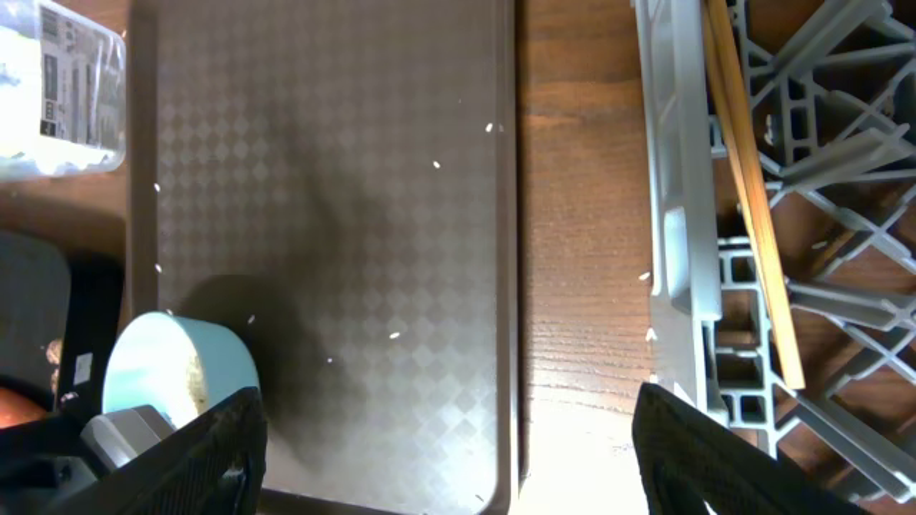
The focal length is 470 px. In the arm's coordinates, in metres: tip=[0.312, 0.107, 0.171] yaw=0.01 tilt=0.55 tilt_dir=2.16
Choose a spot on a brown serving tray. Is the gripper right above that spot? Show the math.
Brown serving tray: pixel (322, 238)
Going straight down, the gripper lands at: (556, 323)
Gap right in the image ≈ -0.154 m
Gap up in the image ≈ 0.052 m
Image right, in the arm's axes = (cos(yaw), sin(yaw)) = (cos(0.01), sin(0.01)) = (1.000, 0.010)
Image up, in the arm's axes = (-sin(yaw), cos(yaw)) = (-0.010, 1.000)
Move = gap right × image right + gap up × image up = -0.154 × (1.000, 0.010) + 0.052 × (-0.010, 1.000) = (-0.155, 0.050) m
New position = tip + move = (0.312, 0.107) + (-0.155, 0.050) = (0.157, 0.157) m
Distance to move = √((-0.155)² + 0.050²) = 0.163 m
Lined up (within 0.02 m)? 0.163 ≥ 0.02, so no
